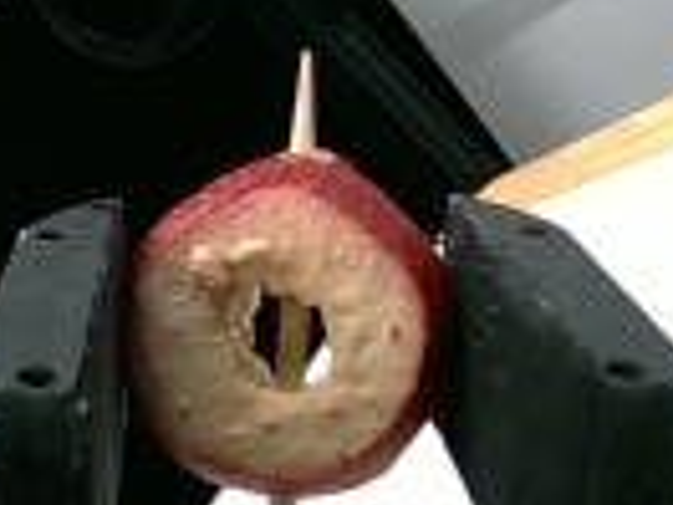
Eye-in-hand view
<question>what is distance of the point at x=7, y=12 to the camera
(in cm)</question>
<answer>141.1</answer>
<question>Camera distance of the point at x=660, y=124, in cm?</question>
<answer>55.2</answer>
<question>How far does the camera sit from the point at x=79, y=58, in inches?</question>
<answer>57.3</answer>
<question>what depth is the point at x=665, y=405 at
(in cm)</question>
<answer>7.0</answer>
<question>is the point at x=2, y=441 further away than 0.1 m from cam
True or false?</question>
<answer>false</answer>
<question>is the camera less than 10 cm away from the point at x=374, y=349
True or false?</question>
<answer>true</answer>
